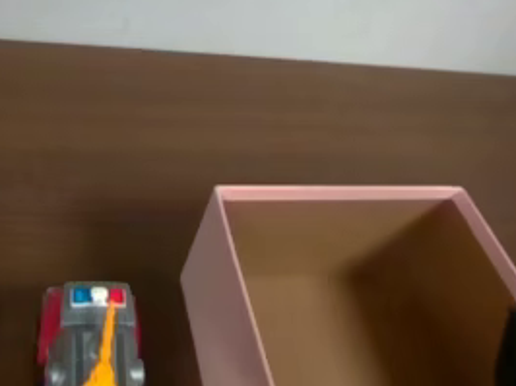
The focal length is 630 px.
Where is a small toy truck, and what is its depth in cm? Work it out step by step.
Position in the image: (90, 367)
Endpoints: (37, 367), (142, 367)
Span in pixels = 142 - 37 = 105 px
True span ≈ 5.7 cm
Depth = focal length × true span / span in pixels = 630 × 5.7 / 105 = 34.2 cm
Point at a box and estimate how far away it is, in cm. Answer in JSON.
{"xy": [352, 282], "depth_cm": 48.6}
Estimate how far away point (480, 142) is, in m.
0.678
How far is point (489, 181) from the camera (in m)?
0.629
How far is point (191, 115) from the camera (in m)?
0.594
